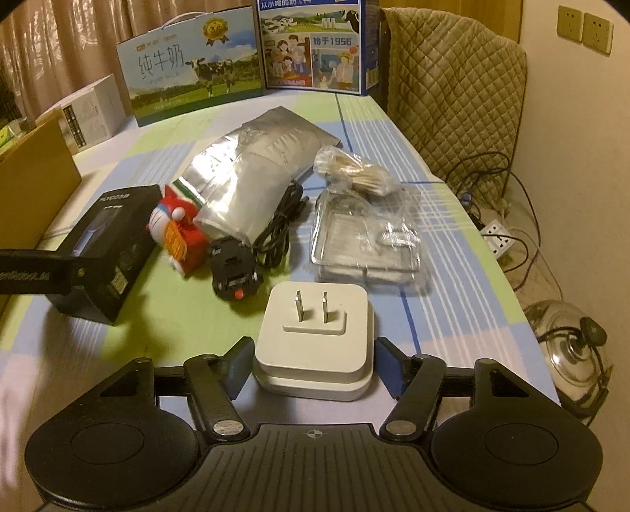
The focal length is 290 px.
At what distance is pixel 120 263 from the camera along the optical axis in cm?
19.2

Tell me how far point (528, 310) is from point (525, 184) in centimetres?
48.2

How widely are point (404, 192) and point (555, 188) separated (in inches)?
22.86

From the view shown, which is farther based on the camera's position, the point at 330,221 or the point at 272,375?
the point at 330,221

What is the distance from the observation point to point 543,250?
2.004ft

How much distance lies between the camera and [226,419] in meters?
0.06

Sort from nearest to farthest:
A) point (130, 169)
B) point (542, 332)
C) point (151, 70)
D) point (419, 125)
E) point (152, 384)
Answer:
point (152, 384) < point (542, 332) < point (130, 169) < point (151, 70) < point (419, 125)

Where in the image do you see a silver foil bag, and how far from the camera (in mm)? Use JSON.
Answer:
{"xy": [252, 173], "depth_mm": 226}

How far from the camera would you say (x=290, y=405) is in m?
0.15

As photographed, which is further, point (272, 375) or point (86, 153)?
point (86, 153)

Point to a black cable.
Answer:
[276,229]

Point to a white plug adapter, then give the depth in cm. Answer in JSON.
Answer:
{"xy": [315, 343], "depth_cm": 12.9}

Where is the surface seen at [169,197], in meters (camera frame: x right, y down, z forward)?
(-0.120, -0.062, 0.217)

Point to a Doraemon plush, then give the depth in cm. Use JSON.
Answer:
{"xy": [177, 229], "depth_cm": 19.4}

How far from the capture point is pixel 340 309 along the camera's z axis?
13.9 centimetres

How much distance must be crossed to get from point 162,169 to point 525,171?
849mm

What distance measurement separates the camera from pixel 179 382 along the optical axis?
3.31 inches

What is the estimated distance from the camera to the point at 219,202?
22.5 centimetres

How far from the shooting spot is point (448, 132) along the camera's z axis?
0.61 meters

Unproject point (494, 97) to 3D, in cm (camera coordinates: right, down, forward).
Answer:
(44.8, -43.8, 53.7)

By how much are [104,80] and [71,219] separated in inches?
15.11
